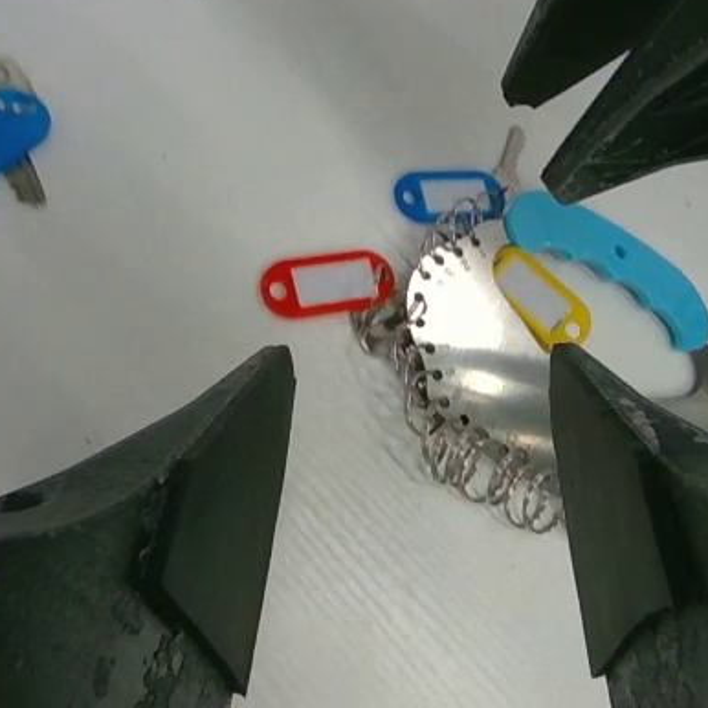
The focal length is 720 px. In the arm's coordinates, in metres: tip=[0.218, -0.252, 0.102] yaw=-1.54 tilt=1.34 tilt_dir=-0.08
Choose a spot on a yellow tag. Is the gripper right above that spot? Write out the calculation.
Yellow tag: at (551, 309)
Spot straight below the gripper: (286, 442)
Offset right in the image ≈ 0.098 m
Offset up in the image ≈ 0.058 m
Image right, in the arm's axes = (cos(yaw), sin(yaw)) = (cos(-1.54), sin(-1.54)) = (0.031, -1.000)
Image up, in the arm's axes = (-sin(yaw), cos(yaw)) = (1.000, 0.031)
Move = offset right × image right + offset up × image up = 0.098 × (0.031, -1.000) + 0.058 × (1.000, 0.031) = (0.061, -0.096) m
Goal = tip + move = (0.218, -0.252) + (0.061, -0.096) = (0.279, -0.348) m
Distance to move = √(0.061² + (-0.096)²) = 0.114 m
Lined up (within 0.02 m)? 0.114 ≥ 0.02, so no
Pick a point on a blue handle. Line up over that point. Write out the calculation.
Blue handle: at (538, 222)
Spot straight below the gripper: (286, 442)
Offset right in the image ≈ 0.094 m
Offset up in the image ≈ 0.095 m
Image right, in the arm's axes = (cos(yaw), sin(yaw)) = (cos(-1.54), sin(-1.54)) = (0.031, -1.000)
Image up, in the arm's axes = (-sin(yaw), cos(yaw)) = (1.000, 0.031)
Move = offset right × image right + offset up × image up = 0.094 × (0.031, -1.000) + 0.095 × (1.000, 0.031) = (0.098, -0.091) m
Goal = tip + move = (0.218, -0.252) + (0.098, -0.091) = (0.316, -0.343) m
Distance to move = √(0.098² + (-0.091)²) = 0.134 m
Lined up to begin with (within 0.02 m)? 0.134 ≥ 0.02, so no
